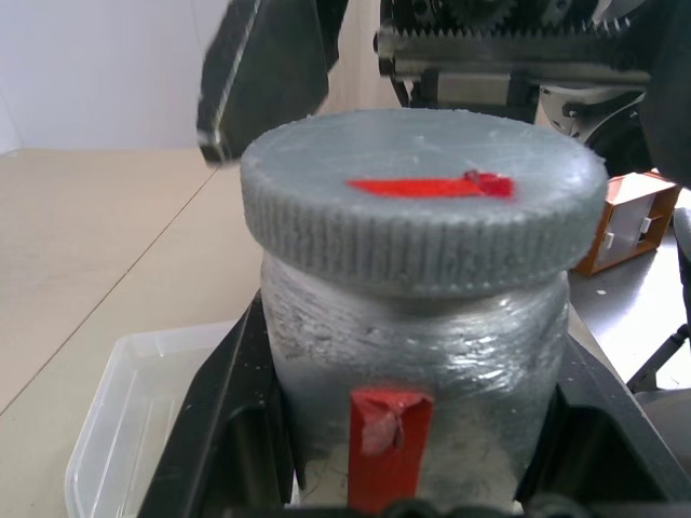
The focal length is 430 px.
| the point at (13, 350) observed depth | 313mm |
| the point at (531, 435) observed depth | 62mm |
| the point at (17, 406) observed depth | 265mm |
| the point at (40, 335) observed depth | 326mm |
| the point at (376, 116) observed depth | 74mm |
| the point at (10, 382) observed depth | 284mm |
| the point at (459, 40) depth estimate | 101mm |
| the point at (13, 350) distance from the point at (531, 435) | 375mm |
